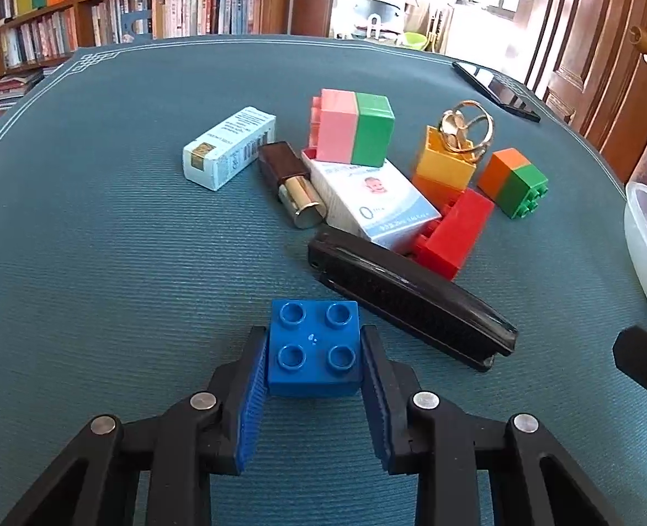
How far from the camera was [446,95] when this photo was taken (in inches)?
13.53

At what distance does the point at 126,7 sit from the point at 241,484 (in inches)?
55.64

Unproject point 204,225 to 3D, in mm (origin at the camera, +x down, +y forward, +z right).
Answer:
(-20, 173, -64)

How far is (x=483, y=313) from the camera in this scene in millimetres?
130

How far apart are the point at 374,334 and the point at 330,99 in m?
0.126

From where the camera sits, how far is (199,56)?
0.345 metres

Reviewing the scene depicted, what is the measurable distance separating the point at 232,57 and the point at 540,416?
443mm

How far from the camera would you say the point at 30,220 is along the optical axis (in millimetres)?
157

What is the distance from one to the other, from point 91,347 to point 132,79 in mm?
315

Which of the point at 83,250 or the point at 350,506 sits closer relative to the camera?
the point at 350,506

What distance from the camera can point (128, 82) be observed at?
287 millimetres

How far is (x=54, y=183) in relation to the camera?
180mm

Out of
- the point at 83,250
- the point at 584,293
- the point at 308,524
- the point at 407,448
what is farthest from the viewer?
the point at 584,293

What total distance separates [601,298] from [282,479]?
0.229 metres

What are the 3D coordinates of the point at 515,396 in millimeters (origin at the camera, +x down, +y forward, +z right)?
(64, 134, 91)

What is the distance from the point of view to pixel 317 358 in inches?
4.21

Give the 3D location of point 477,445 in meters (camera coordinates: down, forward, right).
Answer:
(0.044, 0.067, 0.037)

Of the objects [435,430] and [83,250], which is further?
[83,250]

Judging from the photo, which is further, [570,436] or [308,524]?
[570,436]

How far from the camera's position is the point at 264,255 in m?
0.167

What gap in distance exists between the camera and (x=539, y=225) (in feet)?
0.710

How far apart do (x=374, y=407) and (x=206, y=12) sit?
122.8 centimetres

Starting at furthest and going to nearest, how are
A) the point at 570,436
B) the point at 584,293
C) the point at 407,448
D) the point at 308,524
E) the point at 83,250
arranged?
the point at 584,293, the point at 83,250, the point at 570,436, the point at 308,524, the point at 407,448
